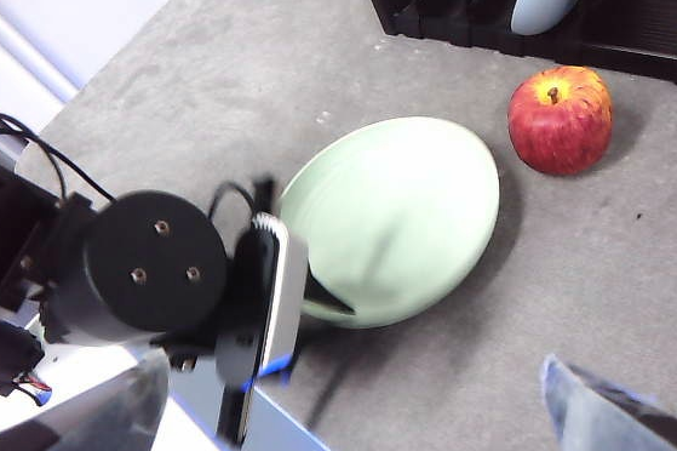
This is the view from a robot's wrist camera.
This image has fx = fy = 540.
How far should the hand move laterally to line up with the apple at (560, 119)? Use a full sentence. Answer: The arm's lateral step to align the jaws with the apple at (560, 119) is 13.6cm right.
How far into the scene is the plate at (399, 213), counting from the camera? Use a full sentence. Answer: From the lens, the plate at (399, 213) is about 46.1cm away.
After going 10cm forward, am I still short of the apple at (560, 119)? Return a boolean. Answer: true
In this picture, the plate at (399, 213) is left of the gripper or right? Use a full sentence. Answer: Relative to my fingers, the plate at (399, 213) is on my right.
